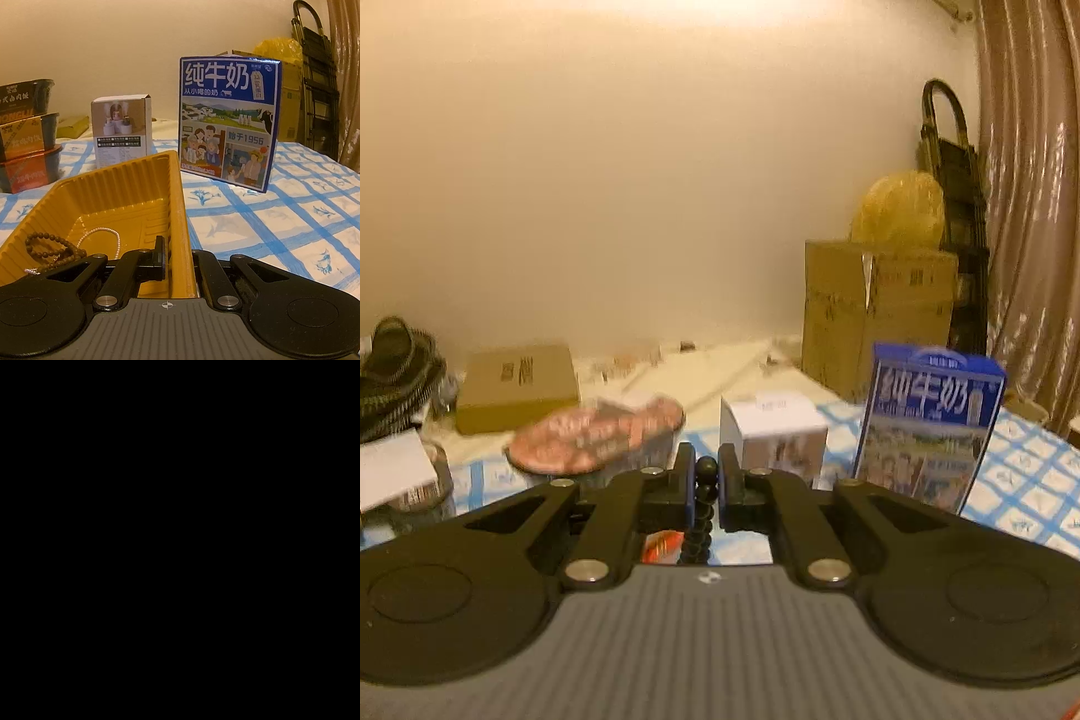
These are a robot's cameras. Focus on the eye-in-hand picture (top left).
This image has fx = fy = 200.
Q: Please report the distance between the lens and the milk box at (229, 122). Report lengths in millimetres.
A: 418 mm.
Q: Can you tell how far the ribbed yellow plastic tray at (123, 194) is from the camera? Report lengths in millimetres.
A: 283 mm.
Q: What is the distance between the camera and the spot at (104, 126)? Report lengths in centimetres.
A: 46.0 cm.
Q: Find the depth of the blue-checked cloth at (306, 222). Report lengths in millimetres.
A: 320 mm.
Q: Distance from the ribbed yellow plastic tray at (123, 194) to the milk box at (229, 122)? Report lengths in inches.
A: 10.6 in.
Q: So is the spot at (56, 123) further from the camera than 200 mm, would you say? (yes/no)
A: Yes.
